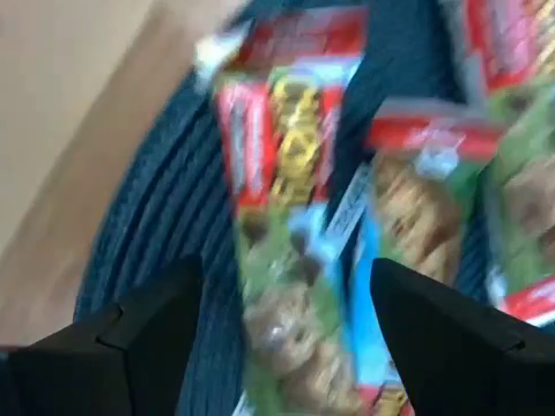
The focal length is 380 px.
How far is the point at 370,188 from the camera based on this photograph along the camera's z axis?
11.6cm

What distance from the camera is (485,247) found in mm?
141

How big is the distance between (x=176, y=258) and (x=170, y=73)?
55 millimetres

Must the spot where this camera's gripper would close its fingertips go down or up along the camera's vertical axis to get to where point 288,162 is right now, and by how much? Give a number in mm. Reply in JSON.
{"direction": "up", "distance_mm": 32}

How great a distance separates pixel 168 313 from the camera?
0.075 meters

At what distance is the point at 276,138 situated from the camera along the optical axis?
0.094 meters

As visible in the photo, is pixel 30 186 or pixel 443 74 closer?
pixel 30 186

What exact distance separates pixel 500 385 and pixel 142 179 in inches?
3.76

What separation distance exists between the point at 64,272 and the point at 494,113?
14.1cm

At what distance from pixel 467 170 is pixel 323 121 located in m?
0.057

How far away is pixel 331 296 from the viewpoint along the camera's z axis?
111 millimetres

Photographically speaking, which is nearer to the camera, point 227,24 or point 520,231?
point 227,24

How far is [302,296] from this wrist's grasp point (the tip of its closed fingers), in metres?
0.006

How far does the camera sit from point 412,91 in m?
0.123

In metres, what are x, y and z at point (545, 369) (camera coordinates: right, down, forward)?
(0.037, 0.022, 0.052)

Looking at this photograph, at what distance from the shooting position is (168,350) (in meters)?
0.076

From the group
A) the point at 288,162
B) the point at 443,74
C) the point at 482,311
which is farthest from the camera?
the point at 443,74

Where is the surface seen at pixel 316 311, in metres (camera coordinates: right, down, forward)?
(0.011, 0.030, 0.110)

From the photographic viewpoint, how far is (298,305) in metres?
0.108

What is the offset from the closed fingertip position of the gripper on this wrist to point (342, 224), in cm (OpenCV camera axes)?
(1.4, -1.5, 0.4)

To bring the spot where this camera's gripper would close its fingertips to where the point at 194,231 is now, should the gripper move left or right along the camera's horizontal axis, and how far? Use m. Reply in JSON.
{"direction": "left", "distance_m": 0.031}

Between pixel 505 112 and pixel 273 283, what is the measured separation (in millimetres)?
91

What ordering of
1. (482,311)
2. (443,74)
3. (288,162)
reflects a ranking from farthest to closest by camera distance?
(443,74) > (288,162) > (482,311)

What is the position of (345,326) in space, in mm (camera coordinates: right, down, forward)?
(21, 37, 116)

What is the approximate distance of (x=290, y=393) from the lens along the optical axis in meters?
0.115

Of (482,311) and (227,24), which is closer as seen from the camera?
(482,311)

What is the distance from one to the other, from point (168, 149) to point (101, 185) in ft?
0.071
